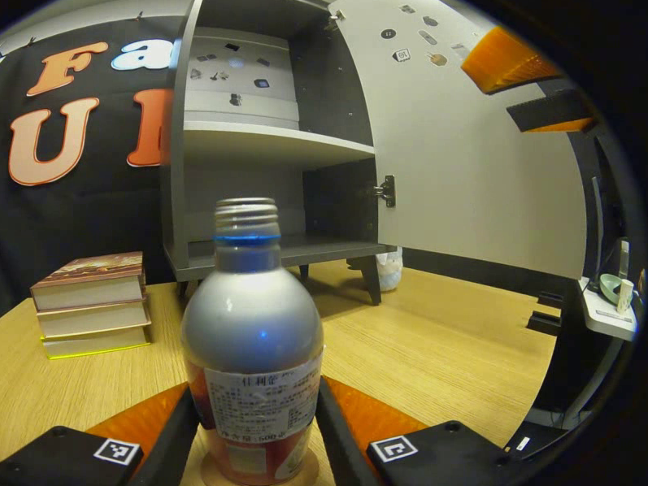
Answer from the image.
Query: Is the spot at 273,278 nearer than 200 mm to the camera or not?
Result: yes
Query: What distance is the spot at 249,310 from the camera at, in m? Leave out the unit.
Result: 0.088
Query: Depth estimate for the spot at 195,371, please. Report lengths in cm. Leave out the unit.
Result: 8.3
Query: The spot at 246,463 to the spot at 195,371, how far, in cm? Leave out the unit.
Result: 7.0
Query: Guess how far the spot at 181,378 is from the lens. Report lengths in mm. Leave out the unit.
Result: 238
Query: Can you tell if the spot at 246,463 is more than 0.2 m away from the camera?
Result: no
